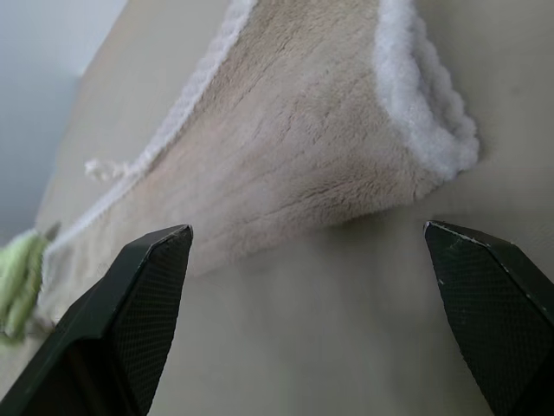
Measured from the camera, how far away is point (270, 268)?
134mm

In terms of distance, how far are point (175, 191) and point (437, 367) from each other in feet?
0.474

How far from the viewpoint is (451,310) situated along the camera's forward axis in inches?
3.24

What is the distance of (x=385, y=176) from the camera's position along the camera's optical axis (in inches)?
3.72

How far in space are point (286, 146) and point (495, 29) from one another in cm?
7.0

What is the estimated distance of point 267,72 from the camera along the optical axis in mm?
143

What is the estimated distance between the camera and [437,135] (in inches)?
3.59

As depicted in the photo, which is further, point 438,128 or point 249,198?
point 249,198

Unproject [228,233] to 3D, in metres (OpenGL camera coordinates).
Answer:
(-0.019, -0.011, -0.143)

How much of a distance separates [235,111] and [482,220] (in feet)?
0.349

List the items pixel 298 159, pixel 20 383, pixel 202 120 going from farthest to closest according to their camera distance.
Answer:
pixel 202 120
pixel 298 159
pixel 20 383

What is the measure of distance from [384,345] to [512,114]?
0.235 feet

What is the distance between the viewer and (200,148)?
0.171m

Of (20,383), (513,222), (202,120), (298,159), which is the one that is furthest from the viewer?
(202,120)

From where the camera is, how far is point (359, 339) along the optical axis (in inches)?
4.12

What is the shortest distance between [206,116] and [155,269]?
4.59 inches

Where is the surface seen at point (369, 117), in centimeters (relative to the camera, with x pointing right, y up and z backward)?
(2.8, 2.6, -9.8)

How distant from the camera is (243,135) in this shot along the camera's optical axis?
0.144m

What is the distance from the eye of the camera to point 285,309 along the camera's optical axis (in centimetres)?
12.6

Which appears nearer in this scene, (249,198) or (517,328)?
(517,328)

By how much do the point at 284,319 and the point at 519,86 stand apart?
3.99 inches

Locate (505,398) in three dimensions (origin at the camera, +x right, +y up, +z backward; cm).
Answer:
(4.6, -3.8, -6.7)

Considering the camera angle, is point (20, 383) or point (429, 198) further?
point (429, 198)
